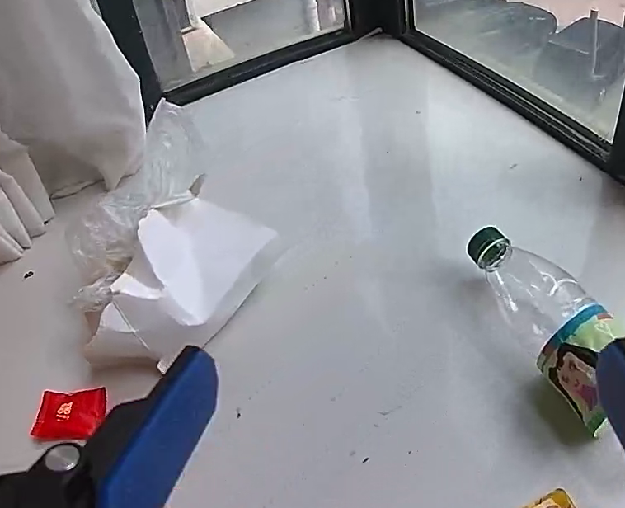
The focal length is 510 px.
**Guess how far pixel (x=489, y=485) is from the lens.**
The depth is 29.0 cm.

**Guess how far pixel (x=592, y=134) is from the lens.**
The depth is 47.2 cm.

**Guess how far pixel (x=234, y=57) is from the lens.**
The depth is 72.2 cm.

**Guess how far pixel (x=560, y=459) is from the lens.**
The depth is 28.7 cm.

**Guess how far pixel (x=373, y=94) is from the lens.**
The depth is 62.7 cm.

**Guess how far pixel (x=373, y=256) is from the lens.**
The depth is 44.3 cm.

